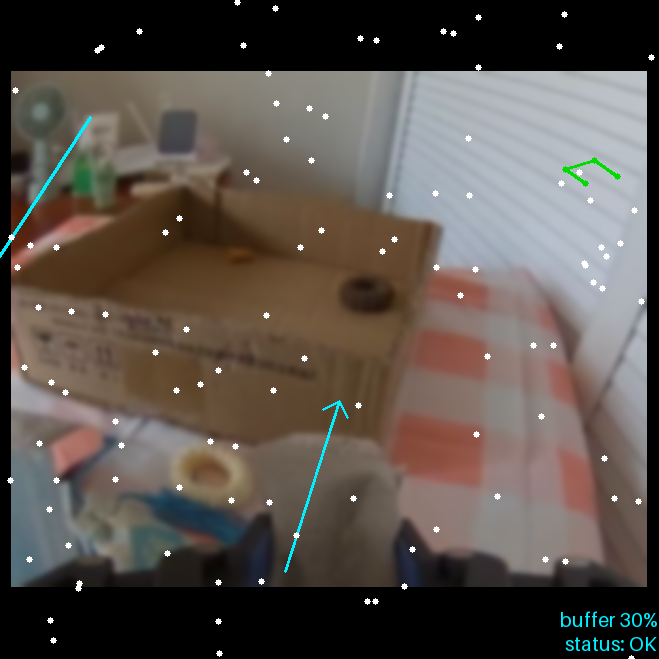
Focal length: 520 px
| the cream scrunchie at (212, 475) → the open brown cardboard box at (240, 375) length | 59 millimeters |
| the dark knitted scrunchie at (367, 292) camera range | 417 millimeters |
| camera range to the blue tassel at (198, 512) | 247 millimeters |
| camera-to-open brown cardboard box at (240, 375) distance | 270 millimeters |
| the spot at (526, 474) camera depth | 297 millimeters |
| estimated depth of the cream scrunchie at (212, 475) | 276 millimeters |
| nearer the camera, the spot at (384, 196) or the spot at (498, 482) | the spot at (498, 482) |
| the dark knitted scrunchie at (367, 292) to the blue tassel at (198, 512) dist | 229 millimeters |
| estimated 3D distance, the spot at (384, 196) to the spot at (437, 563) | 1083 millimeters |
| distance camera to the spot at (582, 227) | 480 millimeters |
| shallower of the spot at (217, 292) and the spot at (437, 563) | the spot at (437, 563) |
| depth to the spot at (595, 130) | 449 millimeters |
